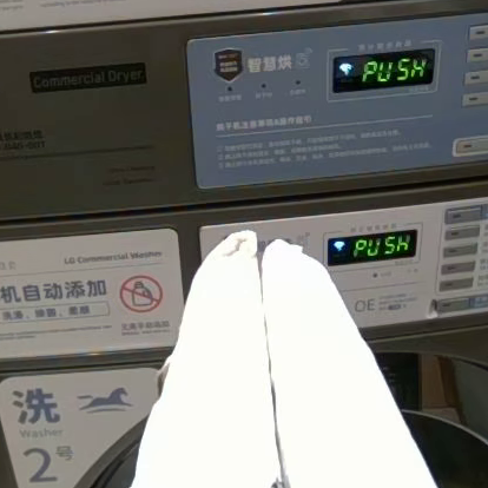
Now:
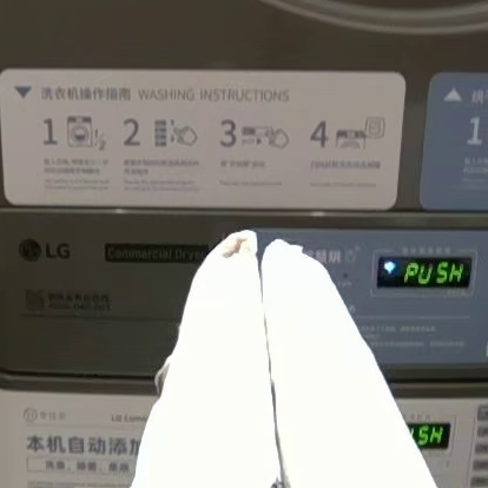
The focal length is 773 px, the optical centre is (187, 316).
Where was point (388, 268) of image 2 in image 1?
[344, 69]
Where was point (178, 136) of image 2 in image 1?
out of view
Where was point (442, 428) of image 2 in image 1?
[409, 236]
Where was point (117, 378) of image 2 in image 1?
[64, 219]
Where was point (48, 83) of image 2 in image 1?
out of view
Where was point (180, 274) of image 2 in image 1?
[117, 99]
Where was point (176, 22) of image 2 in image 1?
out of view
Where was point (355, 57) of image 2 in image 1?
out of view
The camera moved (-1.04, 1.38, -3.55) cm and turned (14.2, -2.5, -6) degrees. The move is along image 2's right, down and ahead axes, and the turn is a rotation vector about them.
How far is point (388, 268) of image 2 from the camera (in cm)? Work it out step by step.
Same point in image 1: (344, 69)
Lens distortion: small
Corrected for the turn = (344, 69) rotated by (-14.2, 2.5, 6) degrees = (386, 285)
Disparity in y = 285 - 268 = 17 px
Pixels from centre = 285 - 316 = -31 px
Depth = (focal length * move down - pixels from centre * move ahead) / disparity = (773 * 1.38 - (-31) * (-3.55)) / 17 = (1066.74 - 110.05) / 17 = 956.69 / 17 = 56.3 cm
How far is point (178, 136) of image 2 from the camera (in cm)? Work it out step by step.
Same point in image 1: out of view, so can't triangulate
Depth: about 54.9 cm
